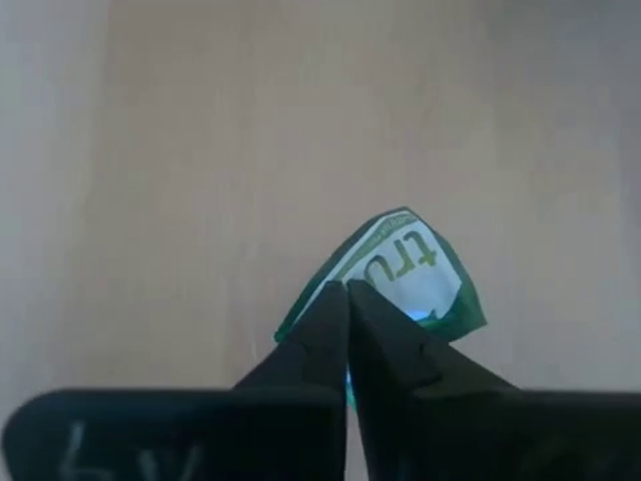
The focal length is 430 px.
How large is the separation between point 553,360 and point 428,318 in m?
0.048

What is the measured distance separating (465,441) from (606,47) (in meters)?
0.178

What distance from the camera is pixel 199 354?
12.2 centimetres

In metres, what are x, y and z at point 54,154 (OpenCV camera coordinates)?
(-0.082, -0.027, 0.128)

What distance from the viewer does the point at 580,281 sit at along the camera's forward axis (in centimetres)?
14.3

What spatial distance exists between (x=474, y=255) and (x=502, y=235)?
12mm

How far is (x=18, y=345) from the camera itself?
0.116 meters

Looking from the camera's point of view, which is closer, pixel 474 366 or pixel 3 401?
pixel 474 366

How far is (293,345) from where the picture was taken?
0.071m

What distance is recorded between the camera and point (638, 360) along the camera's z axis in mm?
140

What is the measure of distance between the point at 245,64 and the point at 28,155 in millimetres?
74

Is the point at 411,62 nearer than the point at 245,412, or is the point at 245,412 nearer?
the point at 245,412

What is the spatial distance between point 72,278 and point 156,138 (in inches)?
1.95

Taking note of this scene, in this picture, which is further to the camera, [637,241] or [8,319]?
[637,241]

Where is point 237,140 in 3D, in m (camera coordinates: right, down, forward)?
(-0.027, -0.032, 0.138)

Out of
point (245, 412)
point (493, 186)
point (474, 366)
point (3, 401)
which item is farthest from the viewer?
point (493, 186)

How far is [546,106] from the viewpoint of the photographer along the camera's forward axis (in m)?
0.156

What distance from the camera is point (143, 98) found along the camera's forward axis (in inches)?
5.37

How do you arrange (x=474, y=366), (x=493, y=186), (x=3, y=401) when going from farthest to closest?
(x=493, y=186)
(x=3, y=401)
(x=474, y=366)

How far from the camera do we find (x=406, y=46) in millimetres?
154

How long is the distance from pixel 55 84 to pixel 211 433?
0.463 ft

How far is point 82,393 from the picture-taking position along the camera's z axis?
3.3 cm

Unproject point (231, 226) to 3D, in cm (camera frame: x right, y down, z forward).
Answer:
(-2.7, -0.4, 13.2)
